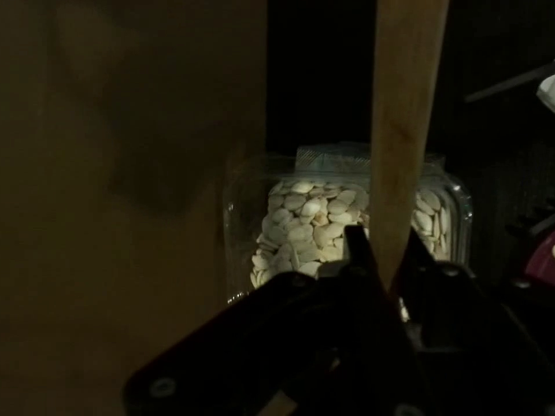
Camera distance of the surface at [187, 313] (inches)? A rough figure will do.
Roughly 19 in.
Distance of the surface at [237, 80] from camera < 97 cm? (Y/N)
Y.
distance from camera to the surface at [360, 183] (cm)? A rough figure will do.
Its depth is about 34 cm.
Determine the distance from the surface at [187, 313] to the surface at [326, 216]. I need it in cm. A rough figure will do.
About 22 cm apart.
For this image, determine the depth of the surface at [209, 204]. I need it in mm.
473 mm.
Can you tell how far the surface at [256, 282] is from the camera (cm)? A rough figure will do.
Maybe 36 cm.
